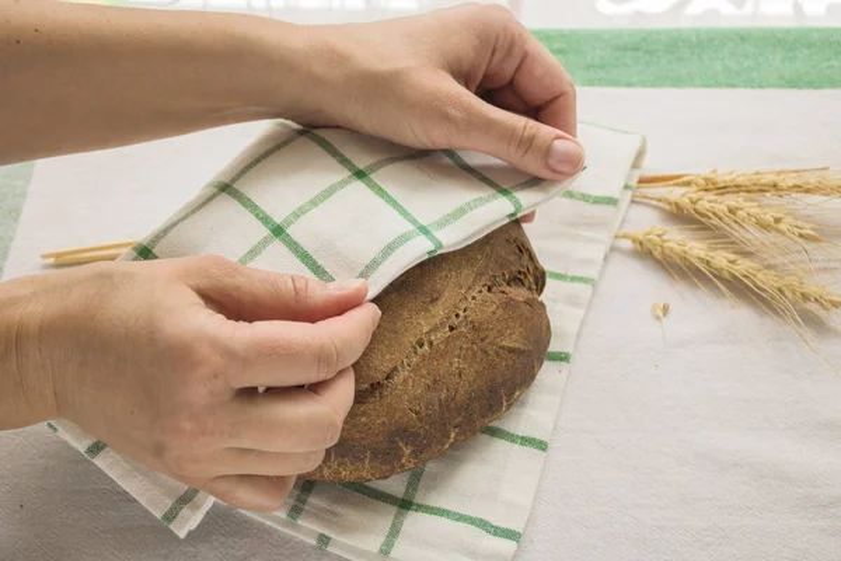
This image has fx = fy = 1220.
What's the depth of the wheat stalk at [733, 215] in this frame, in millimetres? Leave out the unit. 707
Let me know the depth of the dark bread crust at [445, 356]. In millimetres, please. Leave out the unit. 607
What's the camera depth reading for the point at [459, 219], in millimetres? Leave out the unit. 612
